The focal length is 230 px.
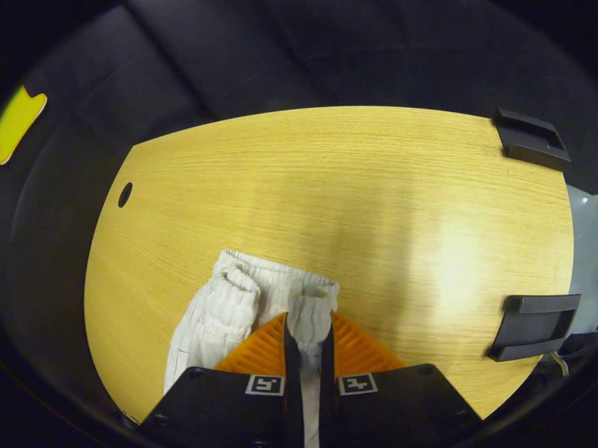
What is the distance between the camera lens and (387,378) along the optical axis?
5.7 centimetres

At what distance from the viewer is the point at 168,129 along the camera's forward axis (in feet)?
1.639

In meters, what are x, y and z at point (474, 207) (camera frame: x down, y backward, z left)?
(-0.014, -0.134, -0.135)

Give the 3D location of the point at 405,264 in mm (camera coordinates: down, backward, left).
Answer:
(33, -145, -76)

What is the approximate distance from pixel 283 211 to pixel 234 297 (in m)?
0.097

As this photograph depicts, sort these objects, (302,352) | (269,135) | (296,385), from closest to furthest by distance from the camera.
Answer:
(296,385)
(302,352)
(269,135)

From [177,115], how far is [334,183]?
1.825 ft

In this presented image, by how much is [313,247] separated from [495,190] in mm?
165

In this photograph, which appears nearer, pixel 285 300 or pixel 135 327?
pixel 285 300

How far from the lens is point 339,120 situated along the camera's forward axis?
206 millimetres

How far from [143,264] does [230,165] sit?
0.698 ft

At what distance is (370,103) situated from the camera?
0.465m

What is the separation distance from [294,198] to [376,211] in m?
0.073

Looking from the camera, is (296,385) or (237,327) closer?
(296,385)

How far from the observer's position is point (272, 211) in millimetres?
204

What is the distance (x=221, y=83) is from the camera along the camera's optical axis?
44.1cm

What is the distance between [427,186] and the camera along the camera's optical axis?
0.154 meters

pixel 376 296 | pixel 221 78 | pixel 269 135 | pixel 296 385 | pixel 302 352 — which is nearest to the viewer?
pixel 296 385

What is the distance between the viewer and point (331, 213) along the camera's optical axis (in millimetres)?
180

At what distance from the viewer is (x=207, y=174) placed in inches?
10.44

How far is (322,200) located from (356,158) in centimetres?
5.3

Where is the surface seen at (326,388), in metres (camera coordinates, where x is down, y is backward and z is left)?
(0.070, -0.062, -0.010)

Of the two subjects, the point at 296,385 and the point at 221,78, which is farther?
the point at 221,78
